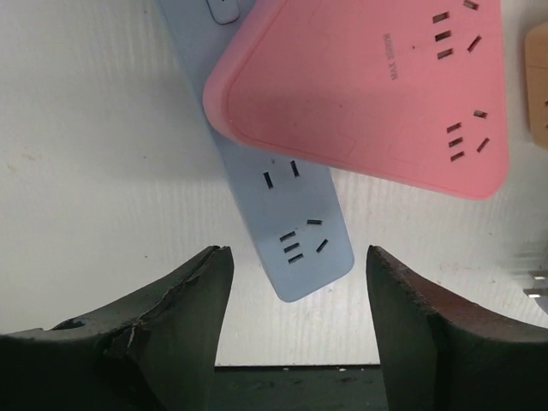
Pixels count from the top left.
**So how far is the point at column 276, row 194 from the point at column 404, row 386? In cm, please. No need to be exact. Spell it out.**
Nine centimetres

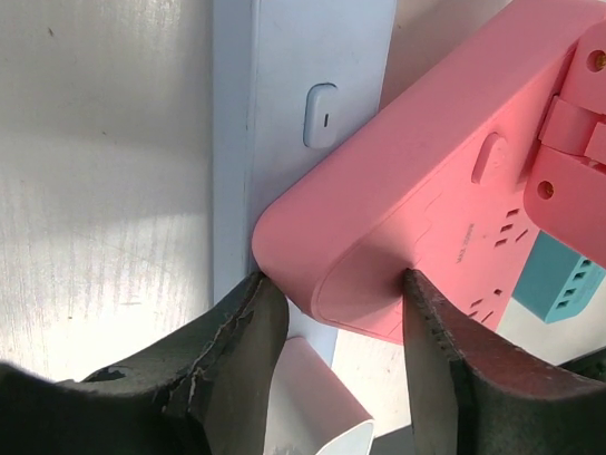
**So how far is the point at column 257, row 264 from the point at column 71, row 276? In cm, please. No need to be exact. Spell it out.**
Six centimetres

